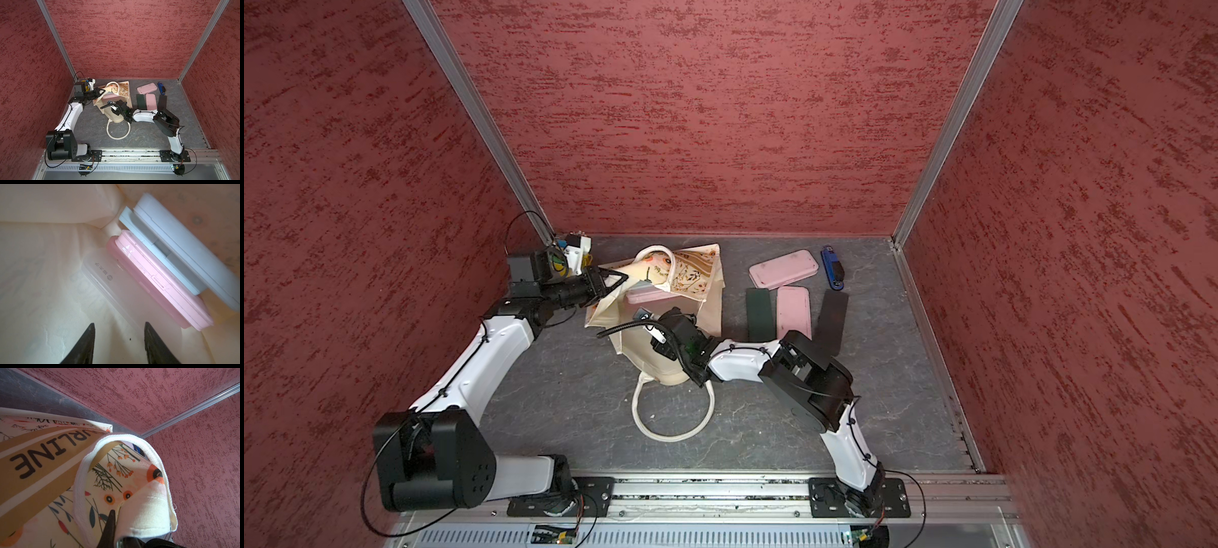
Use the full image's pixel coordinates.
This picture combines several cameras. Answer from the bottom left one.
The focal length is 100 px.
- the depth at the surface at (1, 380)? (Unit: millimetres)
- About 244 millimetres
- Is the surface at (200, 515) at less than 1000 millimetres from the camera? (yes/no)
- Yes
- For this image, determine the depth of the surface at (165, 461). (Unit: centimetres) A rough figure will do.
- About 84 centimetres
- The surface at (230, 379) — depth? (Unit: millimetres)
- About 543 millimetres
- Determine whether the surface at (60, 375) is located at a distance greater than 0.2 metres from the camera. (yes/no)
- Yes
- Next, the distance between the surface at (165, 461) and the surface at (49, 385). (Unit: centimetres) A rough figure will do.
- About 84 centimetres
